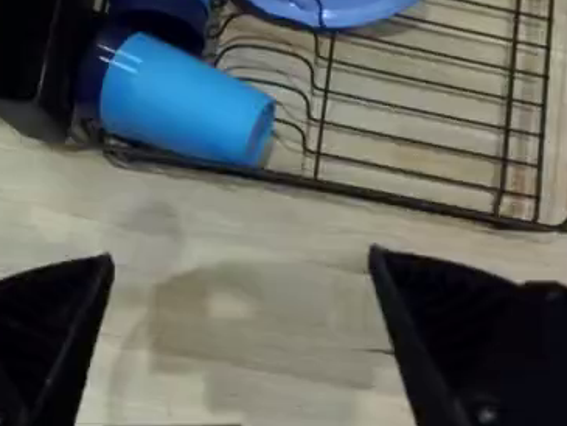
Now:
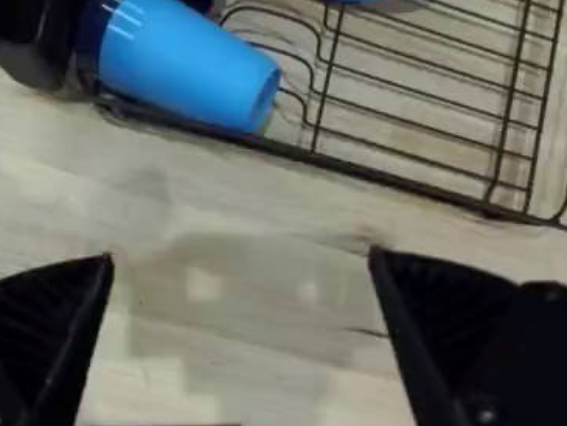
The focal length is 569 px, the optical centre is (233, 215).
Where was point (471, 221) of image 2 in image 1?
[481, 233]
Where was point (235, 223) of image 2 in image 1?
[245, 253]
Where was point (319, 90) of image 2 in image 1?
[317, 118]
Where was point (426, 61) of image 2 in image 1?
[420, 79]
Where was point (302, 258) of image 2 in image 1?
[314, 283]
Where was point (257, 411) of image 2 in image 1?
out of view
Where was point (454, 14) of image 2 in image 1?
[445, 32]
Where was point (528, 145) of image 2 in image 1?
[532, 152]
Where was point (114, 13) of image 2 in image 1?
[110, 63]
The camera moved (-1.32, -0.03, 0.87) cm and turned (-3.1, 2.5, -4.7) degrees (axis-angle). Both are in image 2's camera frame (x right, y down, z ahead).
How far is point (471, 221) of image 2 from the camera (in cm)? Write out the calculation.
In image 1: (481, 233)
Lens distortion: small
Corrected for the turn = (481, 233) rotated by (3.1, -2.5, 4.7) degrees = (451, 221)
Shift in x = 451 - 471 = -20 px
Pixels from centre = 451 - 233 = 218 px
Depth = (focal length * move right - pixels from centre * move ahead) / shift = (569 * (-1.32) - 218 * 0.87) / (-20) = (-751.08 - 189.66) / (-20) = -940.74 / (-20) = 47.0 cm
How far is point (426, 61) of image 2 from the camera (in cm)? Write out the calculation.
In image 1: (420, 79)
Lens distortion: small
Corrected for the turn = (420, 79) rotated by (3.1, -2.5, 4.7) degrees = (407, 63)
Shift in x = 407 - 426 = -19 px
Pixels from centre = 407 - 233 = 174 px
Depth = (focal length * move right - pixels from centre * move ahead) / shift = (569 * (-1.32) - 174 * 0.87) / (-19) = (-751.08 - 151.38) / (-19) = -902.46 / (-19) = 47.5 cm
